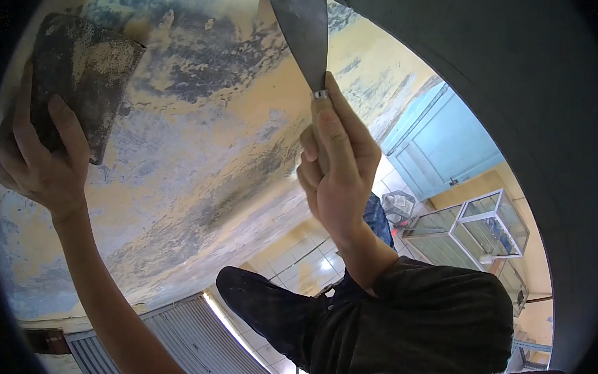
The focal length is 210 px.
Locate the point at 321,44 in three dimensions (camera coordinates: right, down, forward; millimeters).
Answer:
(21, -138, 169)

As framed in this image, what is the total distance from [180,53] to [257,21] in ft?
0.268

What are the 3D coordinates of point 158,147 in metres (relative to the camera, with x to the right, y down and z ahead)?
(-0.176, -0.048, 0.216)

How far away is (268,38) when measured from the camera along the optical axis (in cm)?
18.7

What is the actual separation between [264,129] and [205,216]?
0.968 feet

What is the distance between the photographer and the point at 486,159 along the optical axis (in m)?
1.353

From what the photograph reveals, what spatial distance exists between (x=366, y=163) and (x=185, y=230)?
484 mm

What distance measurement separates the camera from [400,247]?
2563 millimetres

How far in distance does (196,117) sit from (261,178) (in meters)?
0.322

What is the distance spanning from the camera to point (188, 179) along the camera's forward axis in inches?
12.52

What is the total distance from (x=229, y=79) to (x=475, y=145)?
79.66 inches

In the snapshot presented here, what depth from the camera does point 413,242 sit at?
2.350 metres

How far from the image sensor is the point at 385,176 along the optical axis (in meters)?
2.713

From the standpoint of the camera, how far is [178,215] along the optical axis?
39.6 cm

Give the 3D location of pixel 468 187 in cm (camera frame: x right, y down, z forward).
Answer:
(182.1, 2.1, 171.3)

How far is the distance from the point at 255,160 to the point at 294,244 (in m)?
2.027

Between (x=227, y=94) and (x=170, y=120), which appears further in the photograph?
(x=227, y=94)

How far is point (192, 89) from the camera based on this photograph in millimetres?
186

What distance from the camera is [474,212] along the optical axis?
132.2cm
